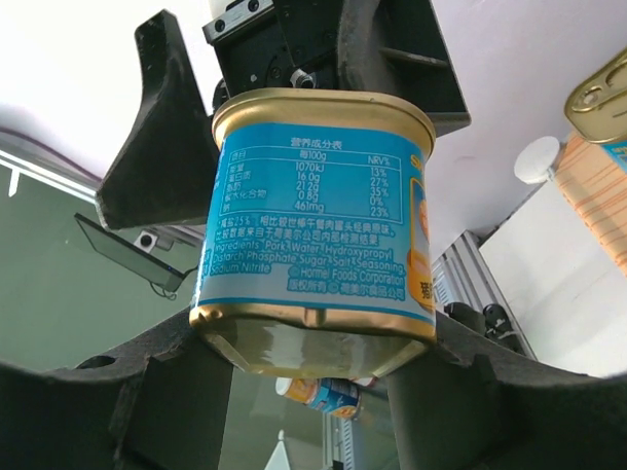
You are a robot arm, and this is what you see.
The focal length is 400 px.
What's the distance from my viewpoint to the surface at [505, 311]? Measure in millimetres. 665 mm
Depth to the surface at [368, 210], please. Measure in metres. 0.086 m
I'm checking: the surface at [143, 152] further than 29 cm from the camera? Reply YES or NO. NO
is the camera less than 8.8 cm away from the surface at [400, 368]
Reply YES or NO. NO
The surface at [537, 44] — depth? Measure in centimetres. 64.4 cm
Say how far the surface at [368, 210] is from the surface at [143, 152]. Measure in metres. 0.099 m
